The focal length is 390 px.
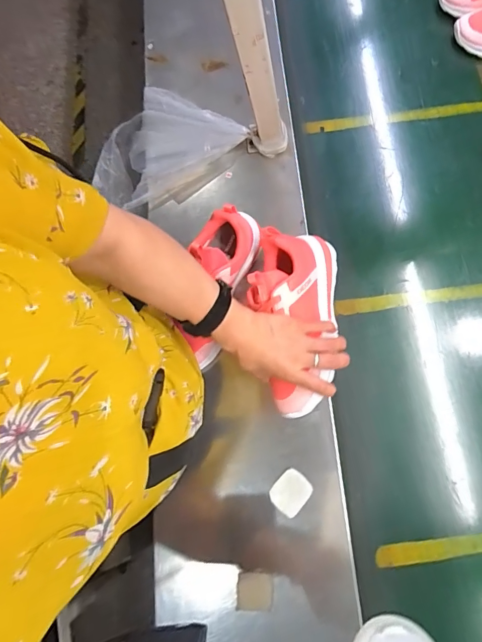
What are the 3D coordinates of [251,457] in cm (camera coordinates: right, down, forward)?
(2.6, 18.6, 61.4)

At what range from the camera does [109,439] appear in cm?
31.2

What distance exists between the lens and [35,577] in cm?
28.1

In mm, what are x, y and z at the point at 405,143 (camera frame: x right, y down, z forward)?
(308, -333, 639)

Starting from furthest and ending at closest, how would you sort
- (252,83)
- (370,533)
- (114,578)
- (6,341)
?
1. (114,578)
2. (370,533)
3. (252,83)
4. (6,341)

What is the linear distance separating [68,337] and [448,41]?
34.14 inches

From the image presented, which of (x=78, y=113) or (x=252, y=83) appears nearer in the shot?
(x=252, y=83)

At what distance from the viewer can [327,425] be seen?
583mm

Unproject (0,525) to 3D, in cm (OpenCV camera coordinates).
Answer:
(-12.2, 10.3, 26.0)

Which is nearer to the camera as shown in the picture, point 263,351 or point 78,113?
point 263,351

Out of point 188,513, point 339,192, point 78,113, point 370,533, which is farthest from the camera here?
point 78,113

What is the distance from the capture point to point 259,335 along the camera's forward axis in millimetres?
491

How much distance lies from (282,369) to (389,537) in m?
0.307

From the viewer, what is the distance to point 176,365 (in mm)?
488

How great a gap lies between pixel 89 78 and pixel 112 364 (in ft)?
5.640

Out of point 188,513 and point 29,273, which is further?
point 188,513

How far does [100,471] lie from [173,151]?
554mm

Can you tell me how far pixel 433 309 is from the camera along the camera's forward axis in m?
0.600

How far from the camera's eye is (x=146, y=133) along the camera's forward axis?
2.279ft

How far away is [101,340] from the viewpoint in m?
0.305

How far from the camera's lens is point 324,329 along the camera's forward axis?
51.5cm

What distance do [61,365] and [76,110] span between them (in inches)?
65.78

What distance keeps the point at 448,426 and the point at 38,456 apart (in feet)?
1.766
